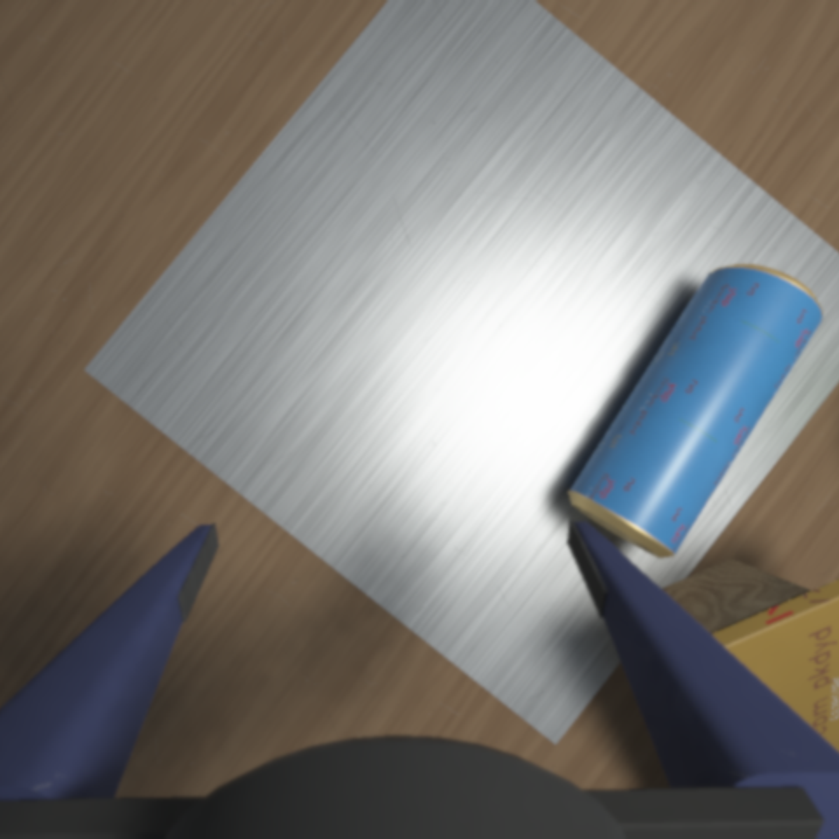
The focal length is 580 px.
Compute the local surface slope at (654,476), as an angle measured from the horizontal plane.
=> 20 degrees
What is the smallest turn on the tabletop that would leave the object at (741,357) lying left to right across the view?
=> 57 degrees
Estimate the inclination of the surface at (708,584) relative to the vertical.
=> 0 degrees
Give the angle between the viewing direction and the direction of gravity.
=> 3 degrees
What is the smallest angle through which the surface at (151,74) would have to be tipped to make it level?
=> 0 degrees
